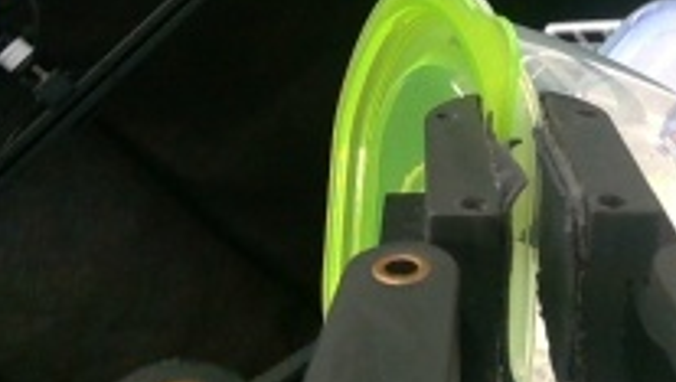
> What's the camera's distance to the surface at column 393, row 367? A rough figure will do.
Roughly 0.06 metres.
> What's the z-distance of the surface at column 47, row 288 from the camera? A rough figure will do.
Roughly 1.22 metres.
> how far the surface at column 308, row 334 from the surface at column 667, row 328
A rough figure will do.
Roughly 1.37 metres.
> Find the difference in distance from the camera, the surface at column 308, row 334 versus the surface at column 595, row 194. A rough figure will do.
Roughly 1.33 metres.
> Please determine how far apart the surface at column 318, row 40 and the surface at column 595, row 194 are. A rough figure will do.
Roughly 1.24 metres.
